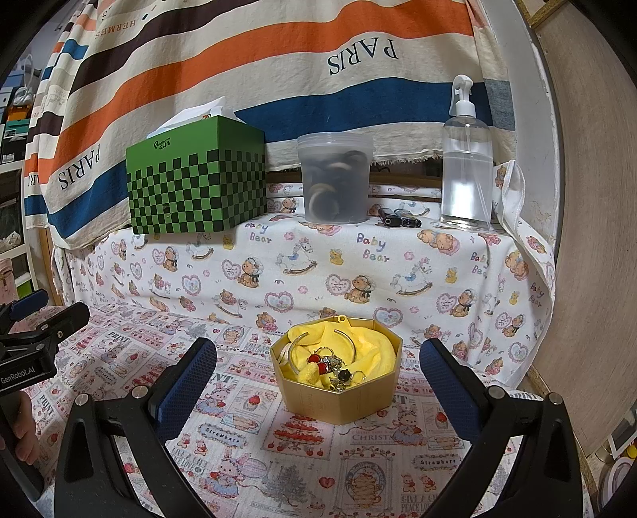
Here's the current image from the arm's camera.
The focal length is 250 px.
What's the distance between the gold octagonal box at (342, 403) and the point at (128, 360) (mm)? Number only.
264

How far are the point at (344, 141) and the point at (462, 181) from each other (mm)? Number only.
158

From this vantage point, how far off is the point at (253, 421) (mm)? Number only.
177

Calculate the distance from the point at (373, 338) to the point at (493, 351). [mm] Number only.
197

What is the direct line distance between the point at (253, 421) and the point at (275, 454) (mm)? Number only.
40

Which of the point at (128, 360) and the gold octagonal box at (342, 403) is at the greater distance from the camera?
point at (128, 360)

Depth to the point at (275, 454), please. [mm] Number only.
146

